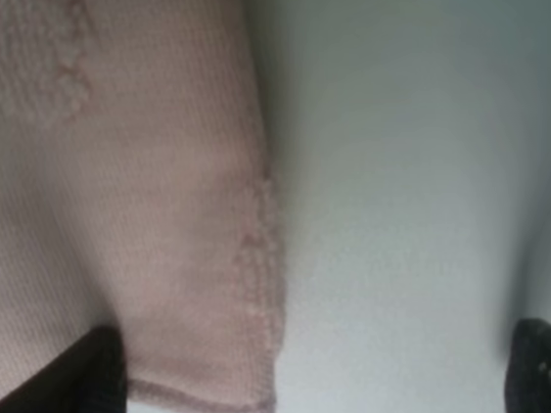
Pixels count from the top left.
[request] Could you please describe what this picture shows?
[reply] A close-up, slightly blurry view shows a pinkish ribbed cloth on a pale, whitish surface, with dark gripper tips at the lower edges.
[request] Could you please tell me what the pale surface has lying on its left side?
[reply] A pinkish cloth is lying on the left side of the pale surface.
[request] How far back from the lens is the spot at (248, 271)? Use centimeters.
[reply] Somewhere near 11 centimetres.
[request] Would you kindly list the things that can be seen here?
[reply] Pink cloth, pale surface, dark gripper tips
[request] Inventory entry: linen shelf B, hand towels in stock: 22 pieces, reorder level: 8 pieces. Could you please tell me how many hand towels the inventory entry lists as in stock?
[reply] 22 pieces
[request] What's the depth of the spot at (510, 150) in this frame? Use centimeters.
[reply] Roughly 11 centimetres from the viewpoint.
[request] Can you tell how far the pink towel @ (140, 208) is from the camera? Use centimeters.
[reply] Estimated at 11 centimetres.
